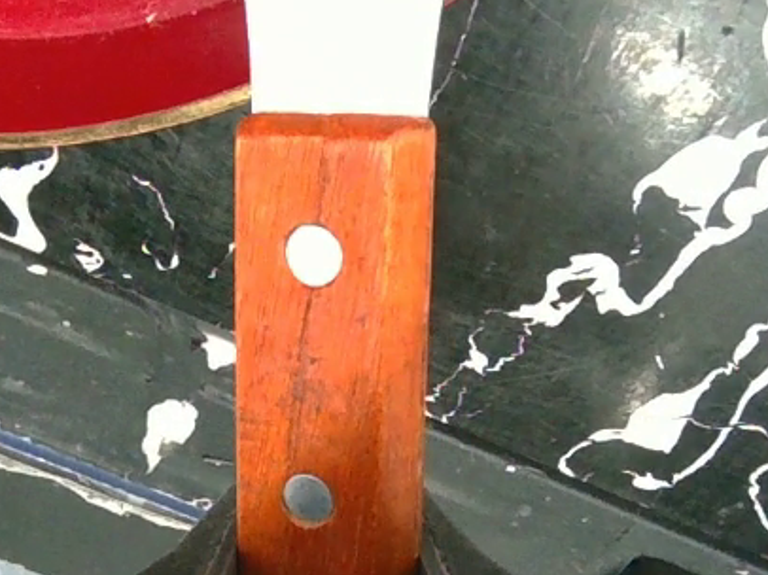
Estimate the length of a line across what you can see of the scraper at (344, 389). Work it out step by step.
Real size ≈ 2.3 cm
Opposite edges: (237, 388), (424, 390)
Size in the image = √((424 − 237)² + (390 − 388)²) = 187 px
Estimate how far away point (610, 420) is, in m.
0.19
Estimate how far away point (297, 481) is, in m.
0.10
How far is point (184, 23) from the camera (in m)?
0.14
